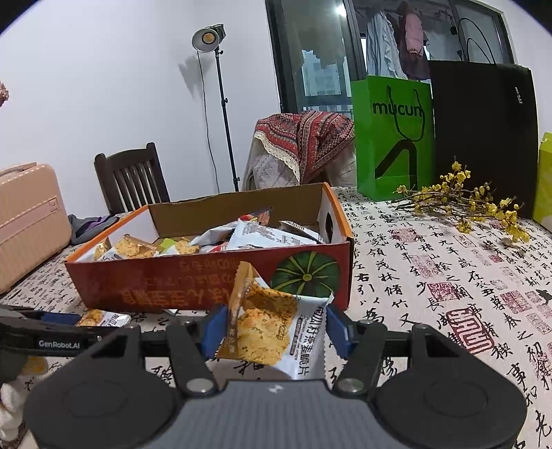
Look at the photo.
Given the spot at pixel (128, 368) and the spot at pixel (408, 257), return the one farther from the camera. Reply in plain English.
Of the spot at pixel (128, 368) and the spot at pixel (408, 257), the one farther from the camera is the spot at pixel (408, 257).
Figure out the depth difference between the spot at pixel (400, 258) and the closer spot at pixel (178, 270)
Reply in plain English.
The extra depth of the spot at pixel (400, 258) over the spot at pixel (178, 270) is 0.077 meters.
In the actual world, the spot at pixel (264, 104) is how far from the spot at pixel (343, 79)? Reply in plain English.
The 3D distance between the spot at pixel (264, 104) and the spot at pixel (343, 79) comes to 0.683 meters.
nearer the camera? the spot at pixel (264, 104) or the spot at pixel (102, 416)
Reply in plain English.
Looking at the spot at pixel (264, 104) and the spot at pixel (102, 416), what sits nearer the lens is the spot at pixel (102, 416).
Distance of the spot at pixel (400, 258) relative to the spot at pixel (102, 416)? Reply in plain English.
The vector from the spot at pixel (102, 416) to the spot at pixel (400, 258) has a length of 0.321 meters.
What's the camera depth reading for the spot at pixel (343, 79)? Reply in plain English.
The distance between the lens and the spot at pixel (343, 79) is 1.654 meters.
